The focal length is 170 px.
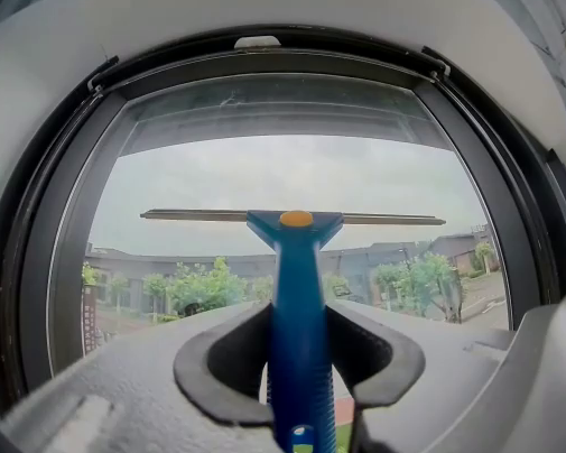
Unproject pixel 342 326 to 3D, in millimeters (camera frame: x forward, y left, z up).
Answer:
(73, -28, -49)

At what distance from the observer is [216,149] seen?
244mm

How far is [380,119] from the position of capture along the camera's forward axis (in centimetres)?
25.9

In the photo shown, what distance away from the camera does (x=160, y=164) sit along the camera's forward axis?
24.0 cm

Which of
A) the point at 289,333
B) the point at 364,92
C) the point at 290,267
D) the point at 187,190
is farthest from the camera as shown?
the point at 364,92

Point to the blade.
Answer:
(381, 219)

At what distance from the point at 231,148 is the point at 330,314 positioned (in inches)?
10.08

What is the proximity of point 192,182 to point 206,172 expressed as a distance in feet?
0.09

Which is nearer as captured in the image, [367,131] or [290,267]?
[290,267]

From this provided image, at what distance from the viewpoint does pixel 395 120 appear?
259 mm

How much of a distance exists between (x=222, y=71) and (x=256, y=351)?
469mm

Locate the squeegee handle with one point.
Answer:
[300,351]

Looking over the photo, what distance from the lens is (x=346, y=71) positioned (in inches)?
10.98

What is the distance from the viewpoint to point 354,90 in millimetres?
284

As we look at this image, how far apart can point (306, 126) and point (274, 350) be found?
0.29 meters

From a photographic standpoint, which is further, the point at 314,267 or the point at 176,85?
the point at 176,85

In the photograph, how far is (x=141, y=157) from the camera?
244 millimetres

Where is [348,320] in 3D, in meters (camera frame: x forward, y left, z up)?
(0.070, -0.030, -0.044)

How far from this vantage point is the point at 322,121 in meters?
0.26
